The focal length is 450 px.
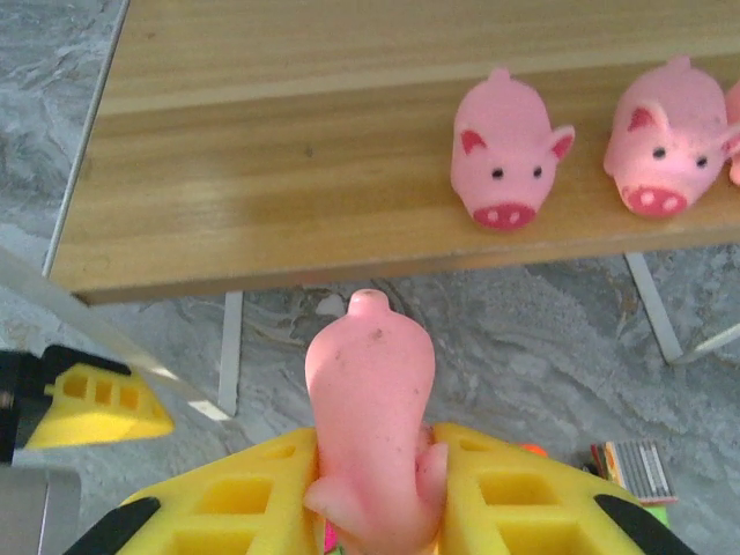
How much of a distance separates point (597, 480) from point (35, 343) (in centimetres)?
35.7

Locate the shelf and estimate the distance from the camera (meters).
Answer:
[289,198], 0.151 meters

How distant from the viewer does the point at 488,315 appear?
302 millimetres

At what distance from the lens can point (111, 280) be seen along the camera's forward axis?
0.460 ft

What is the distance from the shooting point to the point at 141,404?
0.21 meters

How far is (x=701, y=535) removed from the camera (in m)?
0.24

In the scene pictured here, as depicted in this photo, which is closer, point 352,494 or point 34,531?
point 352,494

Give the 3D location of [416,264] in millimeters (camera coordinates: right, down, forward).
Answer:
(14, -4, 142)

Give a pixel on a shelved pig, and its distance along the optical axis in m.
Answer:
(507, 155), 0.125 m

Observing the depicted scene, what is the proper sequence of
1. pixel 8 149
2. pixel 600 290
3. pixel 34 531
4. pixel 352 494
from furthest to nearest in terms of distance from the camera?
1. pixel 8 149
2. pixel 600 290
3. pixel 34 531
4. pixel 352 494

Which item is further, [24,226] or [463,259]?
[24,226]

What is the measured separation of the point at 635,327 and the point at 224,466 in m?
0.29

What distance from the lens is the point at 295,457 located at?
7.6 centimetres

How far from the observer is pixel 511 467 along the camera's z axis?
0.07 m

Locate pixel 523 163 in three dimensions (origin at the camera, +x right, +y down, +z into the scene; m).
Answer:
(0.042, -0.032, 0.124)

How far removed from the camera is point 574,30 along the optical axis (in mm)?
187

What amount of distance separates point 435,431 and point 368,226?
0.08 metres

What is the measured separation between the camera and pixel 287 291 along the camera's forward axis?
1.039ft

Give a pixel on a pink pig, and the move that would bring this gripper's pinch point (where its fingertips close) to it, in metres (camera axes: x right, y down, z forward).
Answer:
(368, 405), offset (-0.002, -0.014, -0.019)

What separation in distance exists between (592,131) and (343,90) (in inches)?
3.67
